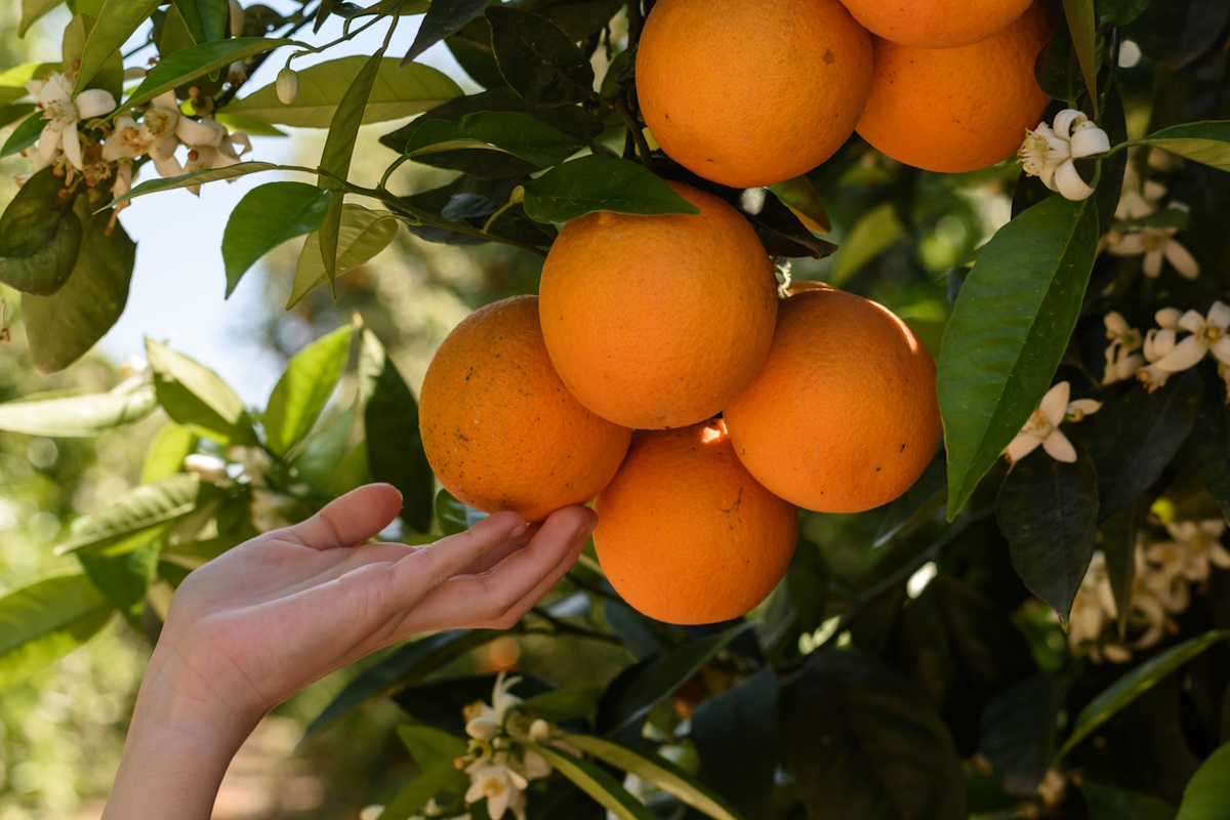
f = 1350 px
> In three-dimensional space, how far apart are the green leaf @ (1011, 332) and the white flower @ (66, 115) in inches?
~13.8 in
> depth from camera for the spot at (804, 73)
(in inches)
~16.8 in
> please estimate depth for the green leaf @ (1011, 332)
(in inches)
~16.5 in
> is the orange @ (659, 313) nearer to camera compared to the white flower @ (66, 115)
yes
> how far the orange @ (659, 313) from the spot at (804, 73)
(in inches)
~3.5 in
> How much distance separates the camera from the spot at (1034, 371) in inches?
~16.2 in
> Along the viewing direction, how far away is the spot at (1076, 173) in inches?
~17.0 in
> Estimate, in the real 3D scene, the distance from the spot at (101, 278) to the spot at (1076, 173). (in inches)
~14.9 in
